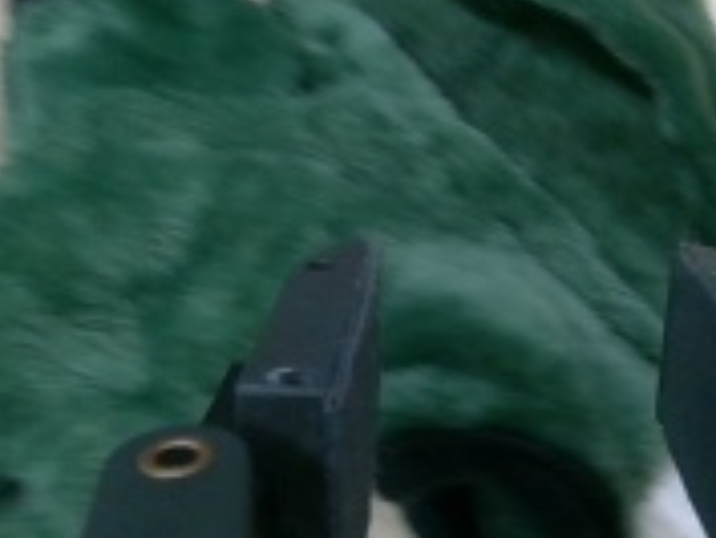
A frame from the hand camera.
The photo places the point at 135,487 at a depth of 65 mm.
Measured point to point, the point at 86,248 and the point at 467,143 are 71 mm apart.
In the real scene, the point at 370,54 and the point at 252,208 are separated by 49 mm, point to point.
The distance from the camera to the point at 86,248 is 159 mm.
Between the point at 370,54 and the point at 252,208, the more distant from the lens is the point at 370,54.
